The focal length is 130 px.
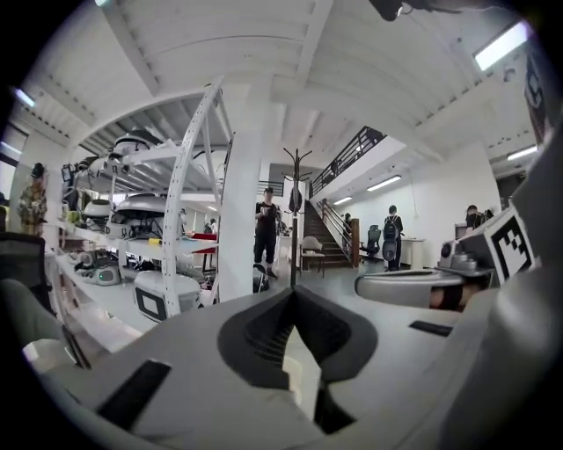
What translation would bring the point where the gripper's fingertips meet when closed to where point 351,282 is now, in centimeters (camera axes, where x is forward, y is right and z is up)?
(184.3, 106.0, -94.0)

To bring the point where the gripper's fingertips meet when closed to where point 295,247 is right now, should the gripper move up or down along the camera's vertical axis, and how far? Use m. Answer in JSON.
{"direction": "down", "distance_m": 0.171}

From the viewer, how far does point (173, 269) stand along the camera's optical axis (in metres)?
0.390

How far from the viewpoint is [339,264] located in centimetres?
304.6

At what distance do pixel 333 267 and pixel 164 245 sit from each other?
3171mm

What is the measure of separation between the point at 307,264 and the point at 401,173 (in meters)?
3.315

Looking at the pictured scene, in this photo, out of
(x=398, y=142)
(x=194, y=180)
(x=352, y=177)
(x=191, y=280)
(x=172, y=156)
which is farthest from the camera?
(x=352, y=177)

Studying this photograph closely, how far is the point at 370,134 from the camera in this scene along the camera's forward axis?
2.717 meters

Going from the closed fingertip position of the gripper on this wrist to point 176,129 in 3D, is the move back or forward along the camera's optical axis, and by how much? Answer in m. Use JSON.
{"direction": "forward", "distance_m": 0.566}

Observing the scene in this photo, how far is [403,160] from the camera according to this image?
2056 millimetres

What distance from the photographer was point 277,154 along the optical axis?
6.165m

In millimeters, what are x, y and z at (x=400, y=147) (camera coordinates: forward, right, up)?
(1734, 2029, 1342)

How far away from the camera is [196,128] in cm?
42.8

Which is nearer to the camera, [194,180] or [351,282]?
[194,180]

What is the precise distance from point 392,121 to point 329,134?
4.676m

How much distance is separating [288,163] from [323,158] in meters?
1.876

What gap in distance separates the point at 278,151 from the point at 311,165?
1.854 m

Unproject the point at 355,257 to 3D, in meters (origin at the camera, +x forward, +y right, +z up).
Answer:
(2.960, 1.683, -0.866)

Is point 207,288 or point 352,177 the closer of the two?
point 207,288

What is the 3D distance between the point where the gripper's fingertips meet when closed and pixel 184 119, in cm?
109.9

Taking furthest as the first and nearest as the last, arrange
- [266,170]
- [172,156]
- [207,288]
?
1. [266,170]
2. [207,288]
3. [172,156]

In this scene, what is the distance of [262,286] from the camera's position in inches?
43.76

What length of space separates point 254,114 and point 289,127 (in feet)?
17.190

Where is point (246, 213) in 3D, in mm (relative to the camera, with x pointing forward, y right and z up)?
(846, -260, 61)

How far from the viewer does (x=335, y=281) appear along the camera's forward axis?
6.637 feet

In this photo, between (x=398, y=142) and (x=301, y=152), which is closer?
(x=398, y=142)

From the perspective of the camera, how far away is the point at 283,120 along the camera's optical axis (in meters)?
4.638
